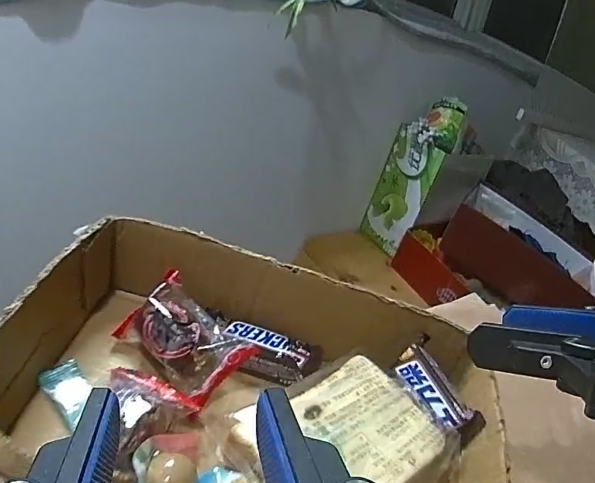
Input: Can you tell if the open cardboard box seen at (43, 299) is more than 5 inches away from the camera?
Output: Yes.
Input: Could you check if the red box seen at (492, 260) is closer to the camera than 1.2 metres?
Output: Yes.
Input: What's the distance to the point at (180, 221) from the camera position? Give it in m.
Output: 0.702 metres.
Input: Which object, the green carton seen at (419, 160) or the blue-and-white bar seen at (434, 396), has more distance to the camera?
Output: The green carton.
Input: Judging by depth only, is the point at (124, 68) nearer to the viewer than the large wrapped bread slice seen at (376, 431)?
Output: No.
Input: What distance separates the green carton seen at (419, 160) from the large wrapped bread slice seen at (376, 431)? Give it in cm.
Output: 69.7 centimetres.
